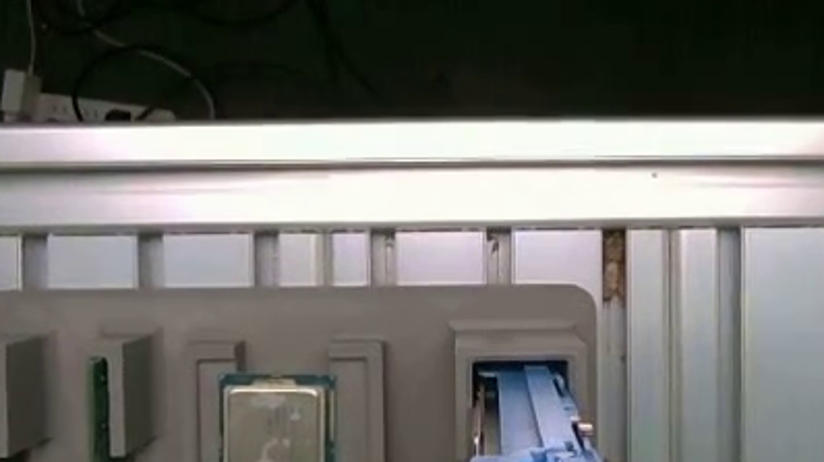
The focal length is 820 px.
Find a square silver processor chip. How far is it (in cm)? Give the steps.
Position in the image: (276, 417)
Endpoints: (222, 430), (328, 430)
Span in the image = 328 - 222 = 106 px
Real span ≈ 3.4 cm
Distance from the camera = focal length * real span / span in the image = 820 * 3.4 / 106 = 26.3 cm
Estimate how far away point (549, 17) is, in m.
1.122
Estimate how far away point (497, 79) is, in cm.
112.2
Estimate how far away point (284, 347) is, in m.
0.271
